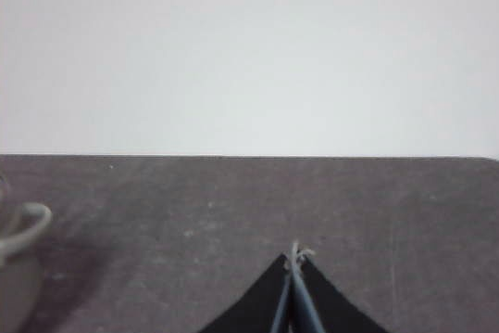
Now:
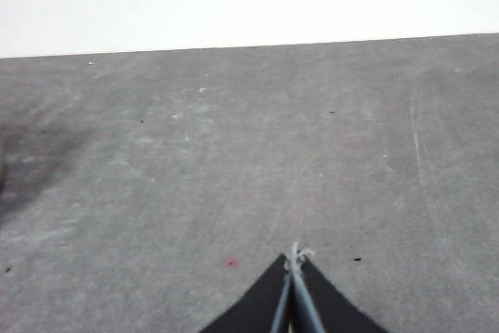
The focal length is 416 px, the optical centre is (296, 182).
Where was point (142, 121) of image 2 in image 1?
[157, 236]
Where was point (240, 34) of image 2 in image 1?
[245, 146]
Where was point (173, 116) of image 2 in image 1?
[186, 229]
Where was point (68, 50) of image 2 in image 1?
[91, 151]
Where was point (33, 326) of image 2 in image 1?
out of view
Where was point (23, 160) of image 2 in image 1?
[53, 276]
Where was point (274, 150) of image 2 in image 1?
hidden
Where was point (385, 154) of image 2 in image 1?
[366, 288]
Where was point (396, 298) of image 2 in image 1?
out of view
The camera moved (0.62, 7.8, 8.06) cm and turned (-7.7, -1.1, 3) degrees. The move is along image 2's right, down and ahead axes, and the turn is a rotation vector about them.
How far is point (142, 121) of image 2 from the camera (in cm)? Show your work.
Same point in image 1: (157, 236)
Lens distortion: small
Without the rotation = (157, 236) rotated by (7.7, 1.1, -3) degrees = (169, 187)
Shift in y = 187 - 121 = 66 px
Pixels from centre = 187 - 182 = 5 px
Depth = (focal length * move down - pixels from centre * move ahead) / shift = (416 * 7.8 - 5 * 8.06) / 66 = (3244.8 - 40.3) / 66 = 3204.5 / 66 = 48.6 cm
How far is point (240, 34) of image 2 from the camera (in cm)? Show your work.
Same point in image 1: (245, 146)
Lens distortion: small
Without the rotation = (245, 146) rotated by (7.7, 1.1, -3) degrees = (249, 91)
Shift in y = 91 - 34 = 57 px
Pixels from centre = 91 - 182 = -91 px
Depth = (focal length * move down - pixels from centre * move ahead) / shift = (416 * 7.8 - (-91) * 8.06) / 57 = (3244.8 - (-733.46)) / 57 = 3978.26 / 57 = 69.8 cm
